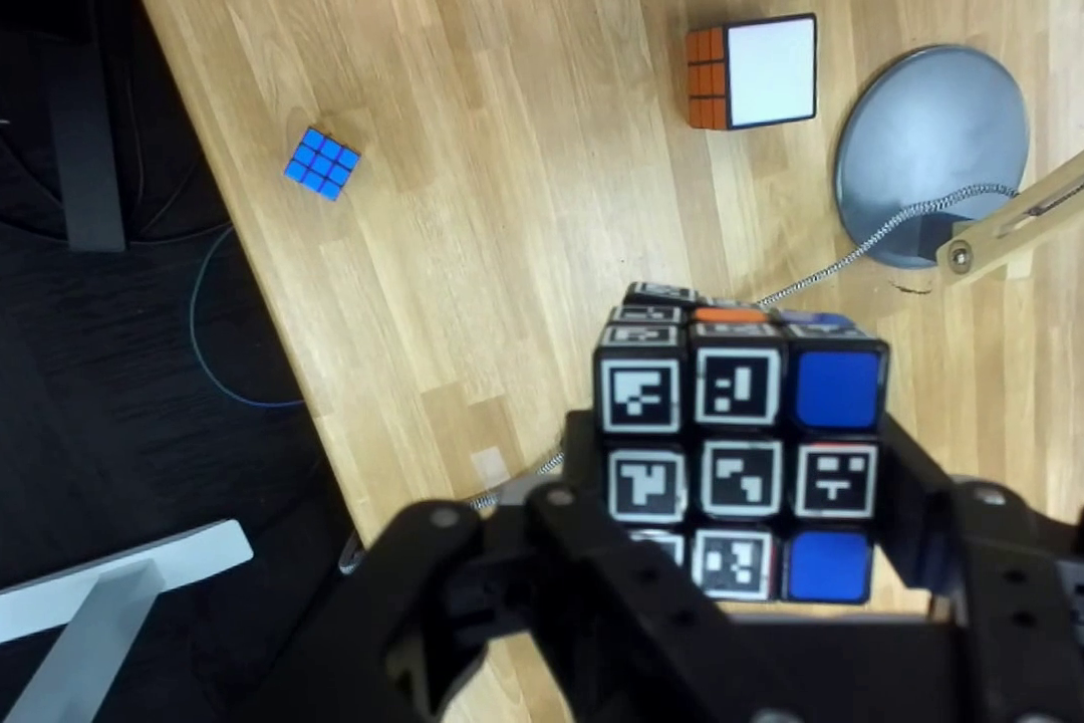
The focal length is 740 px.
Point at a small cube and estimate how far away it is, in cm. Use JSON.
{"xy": [750, 58], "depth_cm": 39.9}
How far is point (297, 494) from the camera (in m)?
1.234
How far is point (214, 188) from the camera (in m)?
1.068
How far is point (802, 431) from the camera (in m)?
0.149
